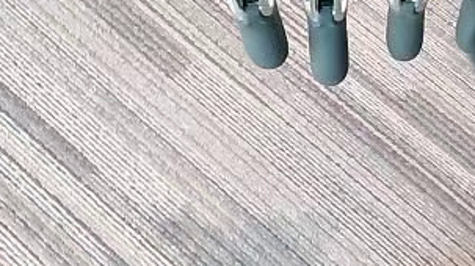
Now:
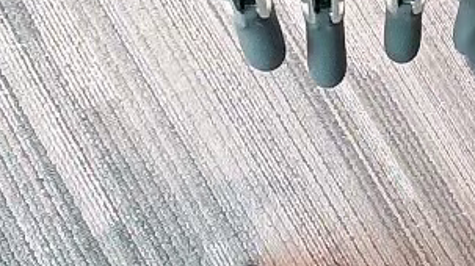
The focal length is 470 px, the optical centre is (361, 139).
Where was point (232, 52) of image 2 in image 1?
[275, 120]
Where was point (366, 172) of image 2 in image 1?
[440, 190]
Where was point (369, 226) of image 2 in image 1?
[462, 241]
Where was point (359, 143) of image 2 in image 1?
[423, 164]
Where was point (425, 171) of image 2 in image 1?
out of view
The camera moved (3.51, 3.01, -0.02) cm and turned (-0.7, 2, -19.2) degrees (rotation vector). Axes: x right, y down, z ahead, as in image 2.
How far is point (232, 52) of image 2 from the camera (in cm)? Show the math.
In image 1: (275, 120)
Lens distortion: small
Without the rotation = (275, 120) rotated by (0.7, -2, 19.2) degrees = (270, 84)
Shift in x = 270 − 232 = 38 px
Pixels from centre = 270 − 361 = -91 px
Depth = (focal length × move right − pixels from centre × move ahead) ÷ shift = (470 × 3.51 − (-91) × (-0.02)) ÷ 38 = (1649.7 − 1.82) ÷ 38 = 1647.88 ÷ 38 = 43.4 cm
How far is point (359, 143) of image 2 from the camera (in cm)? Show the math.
In image 1: (423, 164)
Lens distortion: small
Without the rotation = (423, 164) rotated by (0.7, -2, 19.2) degrees = (396, 174)
Shift in x = 396 − 359 = 37 px
Pixels from centre = 396 − 361 = 35 px
Depth = (focal length × move right − pixels from centre × move ahead) ÷ shift = (470 × 3.51 − 35 × (-0.02)) ÷ 37 = (1649.7 − (-0.7)) ÷ 37 = 1650.4 ÷ 37 = 44.6 cm
